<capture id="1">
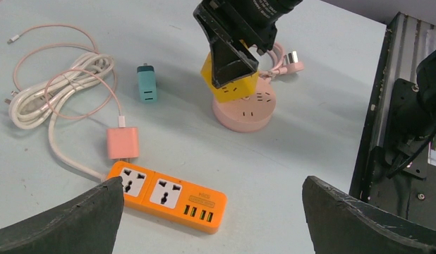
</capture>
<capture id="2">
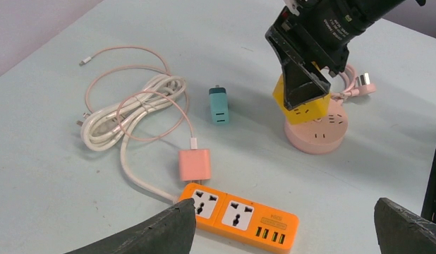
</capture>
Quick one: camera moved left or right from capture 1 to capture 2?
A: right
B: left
B
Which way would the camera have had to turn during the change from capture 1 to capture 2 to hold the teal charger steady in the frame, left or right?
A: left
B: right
B
